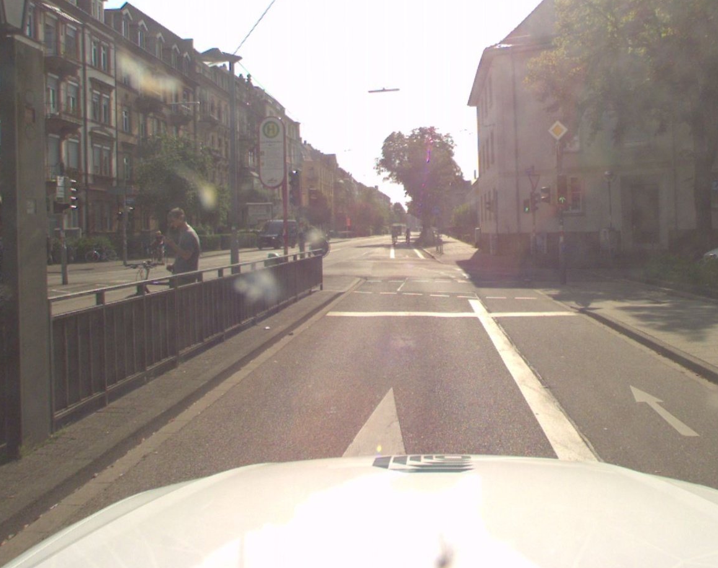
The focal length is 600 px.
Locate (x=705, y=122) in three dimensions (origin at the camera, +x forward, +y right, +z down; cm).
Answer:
(2132, 1328, -603)

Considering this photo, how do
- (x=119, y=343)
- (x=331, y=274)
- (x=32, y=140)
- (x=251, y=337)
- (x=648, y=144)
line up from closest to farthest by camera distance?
(x=119, y=343) → (x=251, y=337) → (x=331, y=274) → (x=648, y=144) → (x=32, y=140)

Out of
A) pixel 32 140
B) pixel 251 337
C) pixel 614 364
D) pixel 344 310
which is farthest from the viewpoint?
pixel 32 140

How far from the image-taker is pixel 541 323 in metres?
9.71

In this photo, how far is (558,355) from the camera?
737 centimetres

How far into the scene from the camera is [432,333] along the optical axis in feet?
30.2

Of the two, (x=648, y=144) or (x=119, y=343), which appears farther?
(x=648, y=144)

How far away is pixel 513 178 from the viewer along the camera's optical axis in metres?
29.2

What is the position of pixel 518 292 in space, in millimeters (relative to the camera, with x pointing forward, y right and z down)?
(14789, 4051, 223)

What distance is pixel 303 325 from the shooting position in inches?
399

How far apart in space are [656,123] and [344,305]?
799 inches

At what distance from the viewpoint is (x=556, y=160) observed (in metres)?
28.1

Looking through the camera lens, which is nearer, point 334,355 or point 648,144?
point 334,355

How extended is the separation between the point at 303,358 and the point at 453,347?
2006 mm

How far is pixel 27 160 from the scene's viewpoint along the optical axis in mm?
35574

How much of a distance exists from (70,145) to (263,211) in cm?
2696

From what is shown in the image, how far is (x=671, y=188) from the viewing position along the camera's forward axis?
25489mm

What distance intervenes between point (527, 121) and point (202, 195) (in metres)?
25.4

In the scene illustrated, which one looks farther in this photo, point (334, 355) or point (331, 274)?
point (331, 274)

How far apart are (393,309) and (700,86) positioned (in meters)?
16.7

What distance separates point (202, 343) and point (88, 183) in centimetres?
3787

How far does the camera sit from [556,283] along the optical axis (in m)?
16.9

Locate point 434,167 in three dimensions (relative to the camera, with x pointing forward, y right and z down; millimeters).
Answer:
(58487, 7722, -11391)
